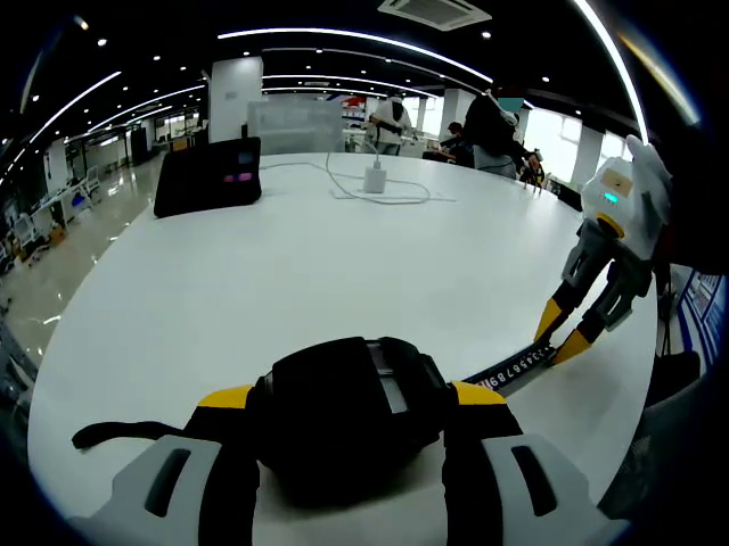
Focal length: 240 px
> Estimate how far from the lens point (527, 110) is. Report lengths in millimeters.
Roughly 3865 mm.
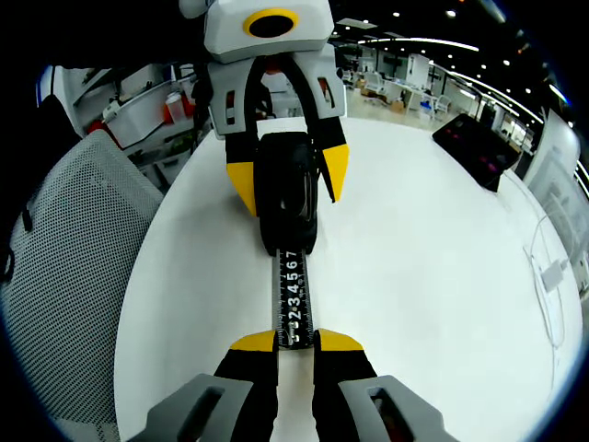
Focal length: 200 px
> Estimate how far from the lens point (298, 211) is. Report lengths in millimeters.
Roughly 132 mm.
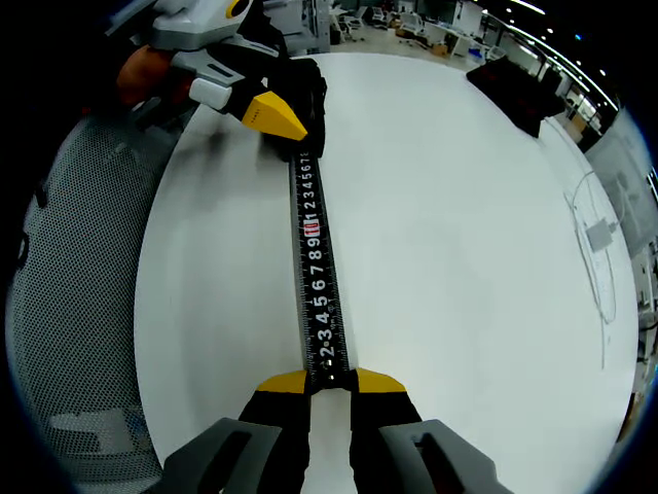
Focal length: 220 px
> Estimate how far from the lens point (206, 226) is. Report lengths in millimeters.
Roughly 165 mm.
